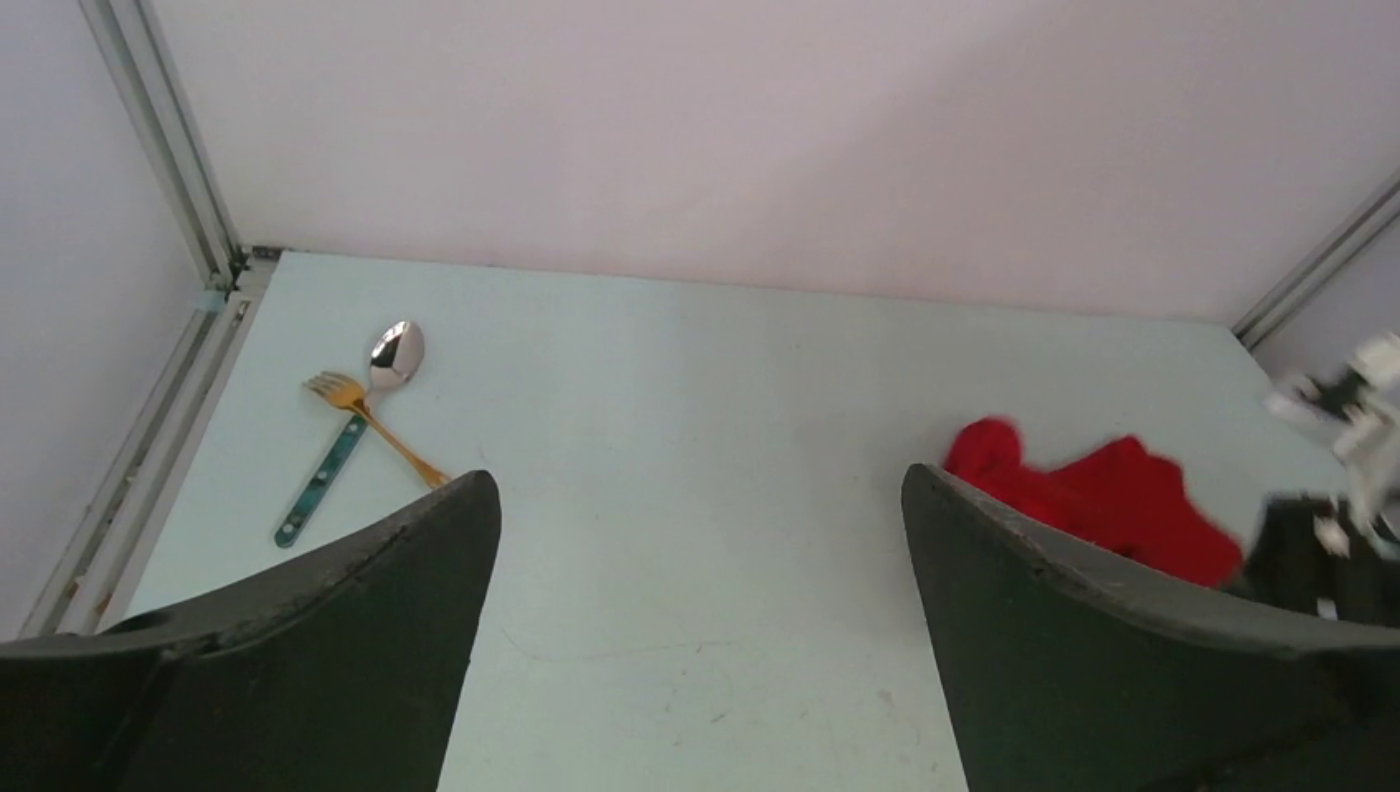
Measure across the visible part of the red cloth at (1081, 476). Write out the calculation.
True size ≈ 25.4 cm
Edges: (968, 427), (1235, 543)
Apparent size = √((1235 - 968)² + (543 - 427)²) = 291 px
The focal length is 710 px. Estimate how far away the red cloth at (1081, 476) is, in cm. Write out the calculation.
Depth = focal length · true size / apparent size = 710 · 25.4 / 291 = 62.0 cm
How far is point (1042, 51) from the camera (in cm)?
60.6
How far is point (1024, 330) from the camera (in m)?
0.804
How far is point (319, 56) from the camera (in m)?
0.555
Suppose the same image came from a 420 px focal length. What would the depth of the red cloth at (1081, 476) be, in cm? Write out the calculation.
Depth = focal length · true size / apparent size = 420 · 25.4 / 291 = 36.7 cm
